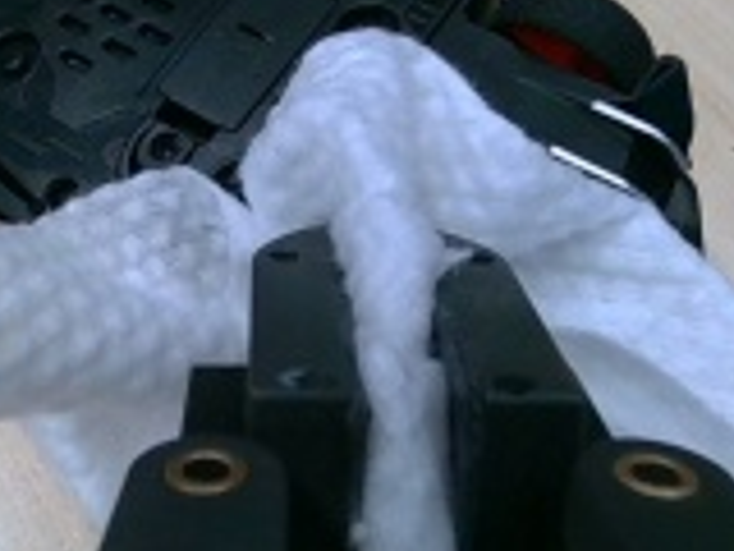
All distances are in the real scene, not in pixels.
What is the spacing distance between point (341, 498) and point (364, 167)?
35 mm

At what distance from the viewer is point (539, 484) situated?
7.5 cm

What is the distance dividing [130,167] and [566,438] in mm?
77

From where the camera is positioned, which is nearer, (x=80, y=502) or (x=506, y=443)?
(x=506, y=443)

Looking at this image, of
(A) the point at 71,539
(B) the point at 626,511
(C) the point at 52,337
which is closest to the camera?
(B) the point at 626,511

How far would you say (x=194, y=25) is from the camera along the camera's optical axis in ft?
0.47

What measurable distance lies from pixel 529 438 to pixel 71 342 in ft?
0.15

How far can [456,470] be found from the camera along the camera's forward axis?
8.0 cm

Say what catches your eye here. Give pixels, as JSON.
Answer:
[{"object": "white wet wipe", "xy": [401, 149]}]

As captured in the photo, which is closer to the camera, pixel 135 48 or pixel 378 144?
pixel 378 144

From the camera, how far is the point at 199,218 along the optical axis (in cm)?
10.5

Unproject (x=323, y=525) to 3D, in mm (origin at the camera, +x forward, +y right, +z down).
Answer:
(75, -3, 19)

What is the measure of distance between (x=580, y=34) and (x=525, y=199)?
0.104 feet

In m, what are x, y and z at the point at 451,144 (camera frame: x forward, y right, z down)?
(0.104, 0.009, -0.014)

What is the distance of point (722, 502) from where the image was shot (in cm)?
6.8

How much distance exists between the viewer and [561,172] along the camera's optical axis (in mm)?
110

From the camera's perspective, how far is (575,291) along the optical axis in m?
0.11

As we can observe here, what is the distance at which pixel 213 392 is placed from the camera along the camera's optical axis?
0.09 meters
